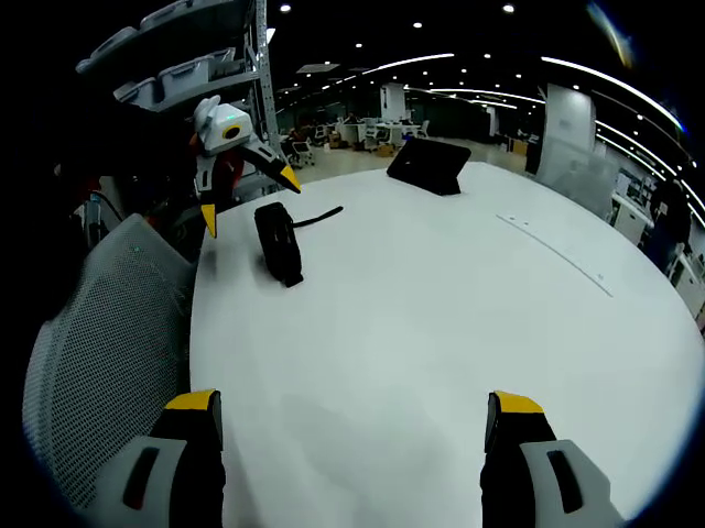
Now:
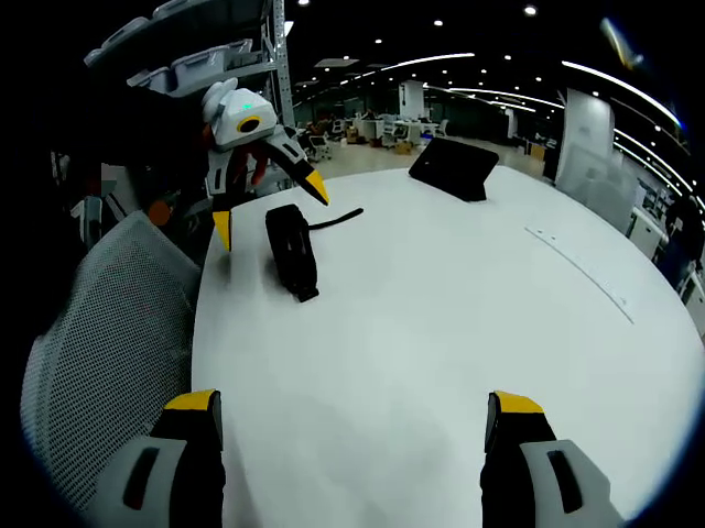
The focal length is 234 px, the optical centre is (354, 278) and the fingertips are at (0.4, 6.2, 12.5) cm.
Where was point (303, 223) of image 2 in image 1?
[288, 219]
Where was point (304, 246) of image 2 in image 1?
[289, 237]
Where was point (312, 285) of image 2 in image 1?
[298, 274]
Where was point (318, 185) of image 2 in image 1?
[292, 177]
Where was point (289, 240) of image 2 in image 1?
[275, 232]
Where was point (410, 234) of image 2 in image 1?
[388, 227]
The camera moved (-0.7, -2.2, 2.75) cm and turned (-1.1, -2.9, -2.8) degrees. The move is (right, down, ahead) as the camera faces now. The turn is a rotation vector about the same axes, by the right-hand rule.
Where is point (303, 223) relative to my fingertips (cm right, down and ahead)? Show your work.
Same point in image 1: (288, 219)
Lens distortion: too large to triangulate
Estimated depth ≈ 27.1 cm
Right of the camera ≈ -6.2 cm
Down from the camera ≈ -6.6 cm
Offset = (right, down, depth) - fingertips = (-6.2, -6.6, 27.1) - (0.4, 6.2, 12.5) = (-6.6, -12.8, 14.6) cm
Would closing now pinch that exact spot? no
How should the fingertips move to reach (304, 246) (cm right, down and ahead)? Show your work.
Same point in image 1: (289, 237)
Lens distortion: too large to triangulate
Estimated depth ≈ 25.7 cm
Right of the camera = (x - centre x) × depth / focal length = (304 - 354) × 25.7 / 234 = -5.5 cm
Down from the camera = (y - centre y) × depth / focal length = (246 - 278) × 25.7 / 234 = -3.5 cm
Offset = (right, down, depth) - fingertips = (-5.5, -3.5, 25.7) - (0.4, 6.2, 12.5) = (-5.9, -9.7, 13.2) cm
Would closing now pinch that exact spot? no
